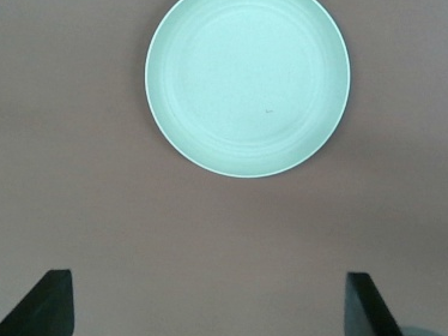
The side of the gripper that the mint green plate at (247, 69) is on is the right.
In the gripper's frame, the mint green plate at (247, 69) sits relative to its pointing line, up or down, at 0.067 meters up.
The forward offset of the mint green plate at (247, 69) from the gripper's fingertips along the approach axis is 0.370 meters.
